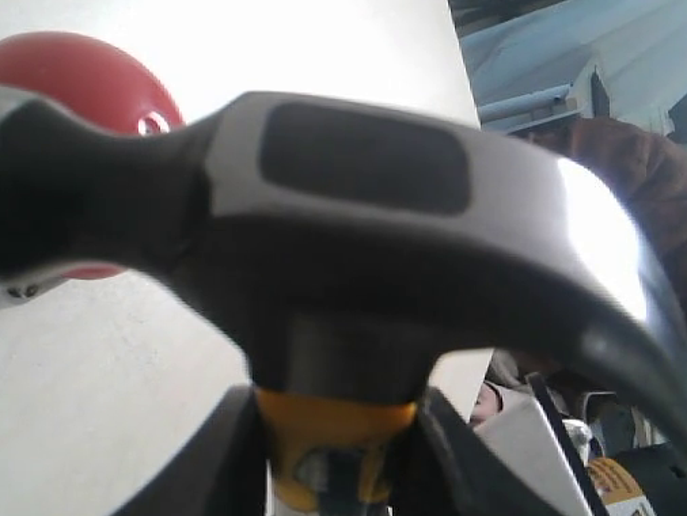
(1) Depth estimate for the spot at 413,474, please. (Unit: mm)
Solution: 103
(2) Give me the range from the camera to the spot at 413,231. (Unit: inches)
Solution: 2.7
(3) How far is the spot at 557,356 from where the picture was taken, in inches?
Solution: 3.0
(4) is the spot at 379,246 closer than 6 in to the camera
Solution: Yes.
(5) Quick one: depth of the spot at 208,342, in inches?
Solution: 14.2
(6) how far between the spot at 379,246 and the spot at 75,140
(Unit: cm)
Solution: 3.8
